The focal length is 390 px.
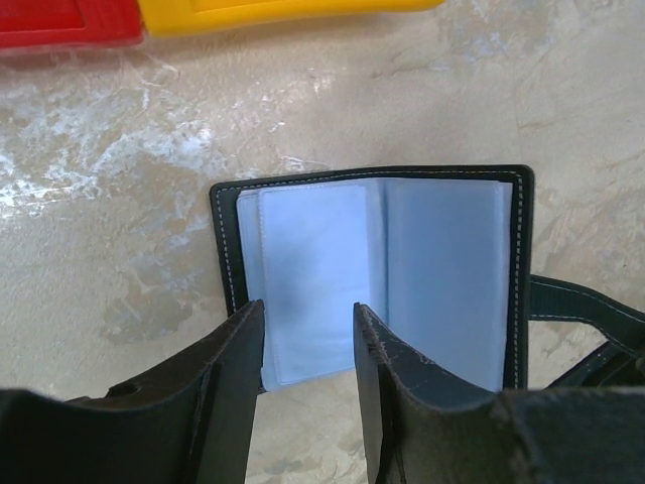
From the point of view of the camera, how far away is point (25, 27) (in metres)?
0.113

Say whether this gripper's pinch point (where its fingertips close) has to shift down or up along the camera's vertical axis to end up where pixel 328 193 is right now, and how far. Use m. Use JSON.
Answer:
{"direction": "up", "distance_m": 0.049}

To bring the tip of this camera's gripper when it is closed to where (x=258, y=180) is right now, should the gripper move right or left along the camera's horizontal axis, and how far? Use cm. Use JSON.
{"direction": "left", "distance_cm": 2.4}

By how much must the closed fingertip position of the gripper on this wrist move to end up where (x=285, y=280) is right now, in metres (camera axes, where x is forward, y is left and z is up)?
(0.034, 0.012, 0.008)

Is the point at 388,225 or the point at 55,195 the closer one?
the point at 55,195

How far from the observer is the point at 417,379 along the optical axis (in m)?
0.078

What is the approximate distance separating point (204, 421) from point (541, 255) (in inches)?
9.34

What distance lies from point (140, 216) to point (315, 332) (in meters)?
0.095

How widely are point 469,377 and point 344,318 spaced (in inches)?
2.47

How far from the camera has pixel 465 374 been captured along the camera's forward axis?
171 mm

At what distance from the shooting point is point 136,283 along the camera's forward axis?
0.557 ft

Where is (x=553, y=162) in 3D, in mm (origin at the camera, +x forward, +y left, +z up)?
(237, -137, 50)

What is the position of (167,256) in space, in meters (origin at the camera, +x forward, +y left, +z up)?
(0.172, 0.071, -0.005)

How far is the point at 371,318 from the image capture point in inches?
4.82

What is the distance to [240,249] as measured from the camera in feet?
0.575

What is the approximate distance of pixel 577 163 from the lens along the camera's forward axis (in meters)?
0.244

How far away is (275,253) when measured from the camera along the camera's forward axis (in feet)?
0.586

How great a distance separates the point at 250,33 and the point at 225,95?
0.093 feet

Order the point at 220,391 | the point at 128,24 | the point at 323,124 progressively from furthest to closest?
the point at 323,124
the point at 128,24
the point at 220,391

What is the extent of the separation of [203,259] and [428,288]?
4.03 inches

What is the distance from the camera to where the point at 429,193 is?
0.163 m

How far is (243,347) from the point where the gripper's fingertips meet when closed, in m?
0.044

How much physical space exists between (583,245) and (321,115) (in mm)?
198

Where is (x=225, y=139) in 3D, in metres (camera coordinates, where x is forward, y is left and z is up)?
(0.171, 0.045, 0.046)

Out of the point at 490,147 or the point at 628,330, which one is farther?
the point at 490,147

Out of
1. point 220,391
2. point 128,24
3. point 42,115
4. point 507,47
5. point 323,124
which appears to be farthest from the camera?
point 507,47

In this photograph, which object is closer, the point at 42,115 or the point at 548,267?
the point at 42,115
